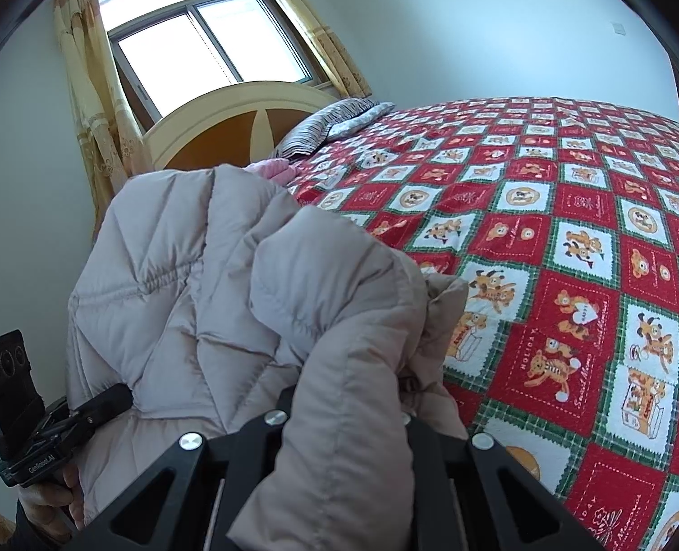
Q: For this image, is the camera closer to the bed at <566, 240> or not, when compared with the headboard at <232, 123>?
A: yes
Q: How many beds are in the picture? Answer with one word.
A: One
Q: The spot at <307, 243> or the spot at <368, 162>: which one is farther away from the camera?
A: spot at <368, 162>
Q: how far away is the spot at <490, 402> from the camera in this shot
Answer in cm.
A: 17
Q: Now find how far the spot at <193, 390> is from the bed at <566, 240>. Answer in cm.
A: 36
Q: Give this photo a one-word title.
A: Bedroom
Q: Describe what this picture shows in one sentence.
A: A puffy, light grey-beige quilted item is held up by black grippers in a bedroom, beside a bed with a red, white and green patchwork-style cover.
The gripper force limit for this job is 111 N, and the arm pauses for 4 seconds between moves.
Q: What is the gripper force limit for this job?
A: The gripper force limit is 111 N.
